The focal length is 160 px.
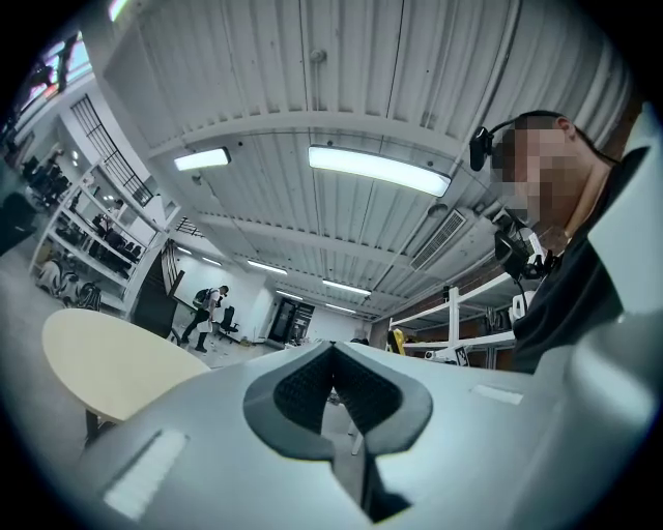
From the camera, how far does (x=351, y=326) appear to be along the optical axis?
4644 millimetres

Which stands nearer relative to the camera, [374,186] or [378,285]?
[374,186]

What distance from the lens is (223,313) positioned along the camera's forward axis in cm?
433.3

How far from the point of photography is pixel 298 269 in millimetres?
4537

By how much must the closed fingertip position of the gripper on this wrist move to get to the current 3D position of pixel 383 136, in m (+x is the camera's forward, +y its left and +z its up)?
(1.025, -0.468, 1.212)

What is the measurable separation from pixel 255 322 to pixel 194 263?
3212 mm

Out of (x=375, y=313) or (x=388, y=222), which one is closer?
(x=388, y=222)

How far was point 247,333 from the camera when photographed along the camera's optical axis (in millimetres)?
4244

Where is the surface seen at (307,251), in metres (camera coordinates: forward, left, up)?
(3.434, 0.527, 0.299)

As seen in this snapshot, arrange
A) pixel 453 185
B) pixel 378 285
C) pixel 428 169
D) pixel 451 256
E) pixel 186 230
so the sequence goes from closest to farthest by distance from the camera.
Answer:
pixel 428 169, pixel 453 185, pixel 451 256, pixel 378 285, pixel 186 230

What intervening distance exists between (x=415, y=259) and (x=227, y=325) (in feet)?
17.77

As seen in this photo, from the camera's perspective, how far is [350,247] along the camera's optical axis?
2.69 metres

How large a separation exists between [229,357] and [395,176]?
183.66 inches

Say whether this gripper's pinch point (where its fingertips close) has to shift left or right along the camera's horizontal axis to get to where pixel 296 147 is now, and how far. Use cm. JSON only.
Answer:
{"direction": "left", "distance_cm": 37.9}

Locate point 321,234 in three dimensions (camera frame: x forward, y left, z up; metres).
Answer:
(2.752, 0.165, 0.536)

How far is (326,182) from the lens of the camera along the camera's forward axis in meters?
1.78

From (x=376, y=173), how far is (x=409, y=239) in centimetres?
120.1

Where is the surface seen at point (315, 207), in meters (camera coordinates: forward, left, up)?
(2.227, 0.228, 0.844)

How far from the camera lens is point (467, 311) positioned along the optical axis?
1.46 metres

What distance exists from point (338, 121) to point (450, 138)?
36.27 inches

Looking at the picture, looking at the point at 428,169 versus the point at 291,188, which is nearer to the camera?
the point at 428,169

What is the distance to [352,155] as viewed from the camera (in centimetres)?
107.6

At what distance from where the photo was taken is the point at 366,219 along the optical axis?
2144 mm

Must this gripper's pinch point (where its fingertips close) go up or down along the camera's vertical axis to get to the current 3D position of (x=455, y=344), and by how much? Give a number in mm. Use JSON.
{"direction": "down", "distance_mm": 683}

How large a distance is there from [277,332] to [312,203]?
4.00 metres

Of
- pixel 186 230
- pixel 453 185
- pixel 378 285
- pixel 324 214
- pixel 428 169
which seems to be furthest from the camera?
pixel 186 230

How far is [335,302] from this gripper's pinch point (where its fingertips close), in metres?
4.57
